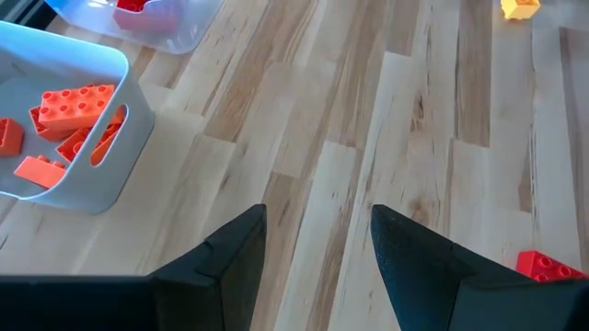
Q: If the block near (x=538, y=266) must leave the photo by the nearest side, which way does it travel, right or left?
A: right
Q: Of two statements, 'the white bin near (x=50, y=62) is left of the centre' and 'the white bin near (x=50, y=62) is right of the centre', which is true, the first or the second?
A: the first
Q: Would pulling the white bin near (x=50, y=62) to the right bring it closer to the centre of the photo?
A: yes
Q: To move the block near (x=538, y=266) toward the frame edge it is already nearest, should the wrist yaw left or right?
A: left
